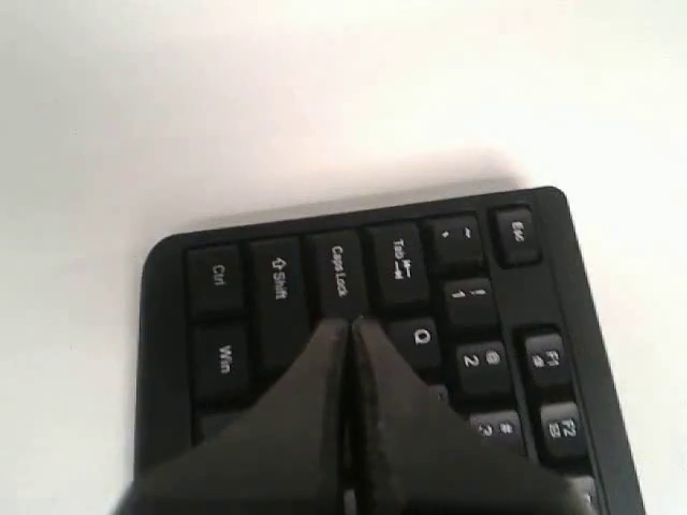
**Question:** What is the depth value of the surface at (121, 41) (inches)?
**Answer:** Roughly 8.2in.

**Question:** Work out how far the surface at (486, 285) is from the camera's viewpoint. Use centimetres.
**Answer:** Around 16.3cm.

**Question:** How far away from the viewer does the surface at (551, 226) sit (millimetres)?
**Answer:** It's about 170mm away.

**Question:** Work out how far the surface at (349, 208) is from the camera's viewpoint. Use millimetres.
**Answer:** 192mm.

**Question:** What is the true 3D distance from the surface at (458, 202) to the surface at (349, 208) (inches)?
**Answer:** Best guess: 1.6in.

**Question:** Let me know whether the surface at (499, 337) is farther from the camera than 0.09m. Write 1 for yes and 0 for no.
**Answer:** 1

